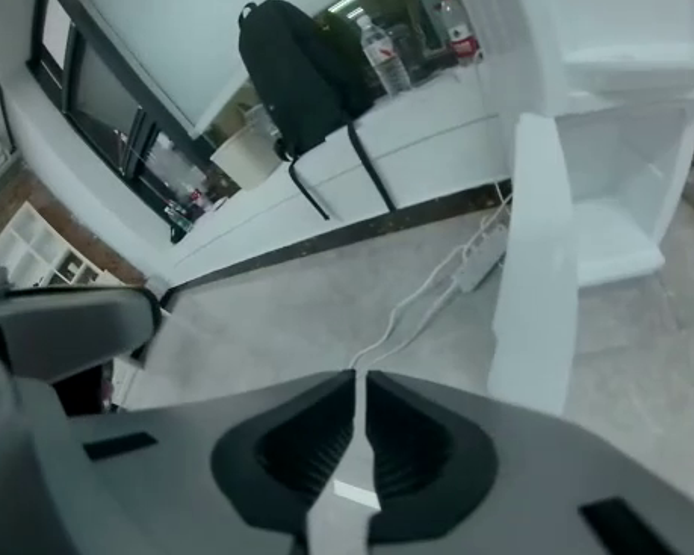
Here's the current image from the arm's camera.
Could you estimate how far the surface at (x=319, y=165) is from the camera? Tell me briefly. Answer: About 25.7 inches.
Could you estimate how far the surface at (x=390, y=322) is from the camera? Tell me briefly. Answer: About 23.6 inches.
Could you estimate how far the surface at (x=461, y=204) is from the camera? Tell me briefly. Answer: About 24.7 inches.
Could you estimate how far the surface at (x=233, y=254) is from the camera? Tell me briefly. Answer: About 47.9 inches.
Could you estimate how far the surface at (x=204, y=268) is from the camera? Tell me briefly. Answer: About 57.6 inches.
Could you estimate how far the surface at (x=263, y=327) is from the camera? Tell me briefly. Answer: About 36.0 inches.
How far is the surface at (x=197, y=318) from me, looking through this camera? Tell me briefly. Answer: 55.0 inches.
